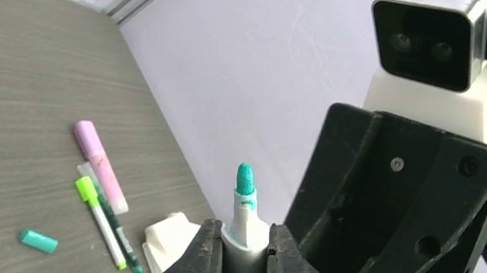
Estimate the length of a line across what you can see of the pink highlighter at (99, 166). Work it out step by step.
Physical size ≈ 11.8 cm
Opposite edges: (80, 120), (120, 214)
Size in the image = √((120 - 80)² + (214 - 120)²) = 102 px
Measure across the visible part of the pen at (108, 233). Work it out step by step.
Physical size ≈ 10.7 cm
Opposite edges: (80, 177), (125, 267)
Size in the image = √((125 - 80)² + (267 - 177)²) = 101 px
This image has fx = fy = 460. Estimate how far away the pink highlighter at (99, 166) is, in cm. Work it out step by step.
Distance = focal length × physical size / size in the image = 460 × 11.8 / 102 = 53.2 cm
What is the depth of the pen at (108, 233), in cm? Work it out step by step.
Distance = focal length × physical size / size in the image = 460 × 10.7 / 101 = 48.7 cm
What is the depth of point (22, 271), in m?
0.382
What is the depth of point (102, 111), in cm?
60.6
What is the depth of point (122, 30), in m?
0.811
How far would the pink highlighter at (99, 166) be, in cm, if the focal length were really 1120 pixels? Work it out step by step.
Distance = focal length × physical size / size in the image = 1120 × 11.8 / 102 = 129.6 cm
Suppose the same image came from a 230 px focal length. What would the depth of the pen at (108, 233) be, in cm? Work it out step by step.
Distance = focal length × physical size / size in the image = 230 × 10.7 / 101 = 24.4 cm
